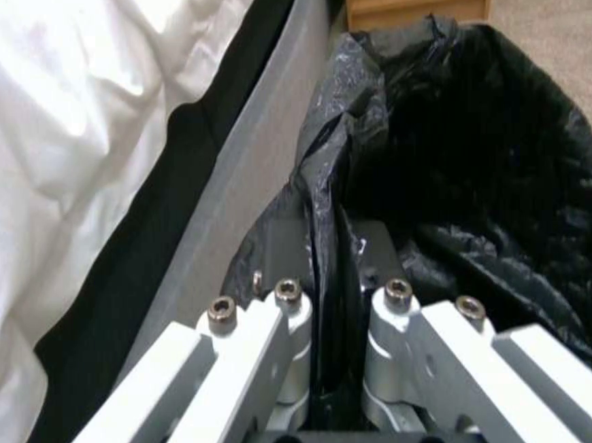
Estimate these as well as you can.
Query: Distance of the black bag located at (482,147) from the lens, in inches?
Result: 7.4 in
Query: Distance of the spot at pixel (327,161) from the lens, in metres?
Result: 0.121 m
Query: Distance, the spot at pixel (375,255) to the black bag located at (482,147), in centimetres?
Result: 12.3 cm
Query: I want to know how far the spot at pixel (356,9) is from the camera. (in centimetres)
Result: 103.6 cm
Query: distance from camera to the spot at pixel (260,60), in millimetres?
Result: 664 mm
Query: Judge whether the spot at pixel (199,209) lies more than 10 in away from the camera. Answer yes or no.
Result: yes
